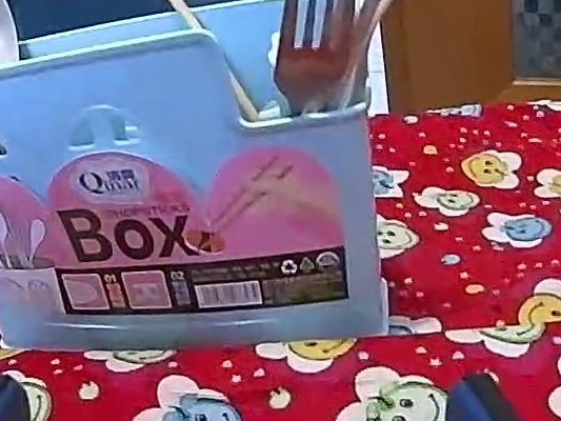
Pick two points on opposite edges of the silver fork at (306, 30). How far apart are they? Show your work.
True size ≈ 2.3 cm
Edges: (280, 27), (350, 36)
Apparent size = √((350 − 280)² + (36 − 27)²) = 71 px
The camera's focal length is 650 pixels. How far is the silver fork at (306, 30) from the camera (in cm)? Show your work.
Depth = focal length × true size / apparent size = 650 × 2.3 / 71 = 21.1 cm
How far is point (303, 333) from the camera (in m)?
0.267
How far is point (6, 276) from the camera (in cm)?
28.4
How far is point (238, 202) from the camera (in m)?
0.243
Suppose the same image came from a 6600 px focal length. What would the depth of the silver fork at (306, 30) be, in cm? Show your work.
Depth = focal length × true size / apparent size = 6600 × 2.3 / 71 = 213.8 cm
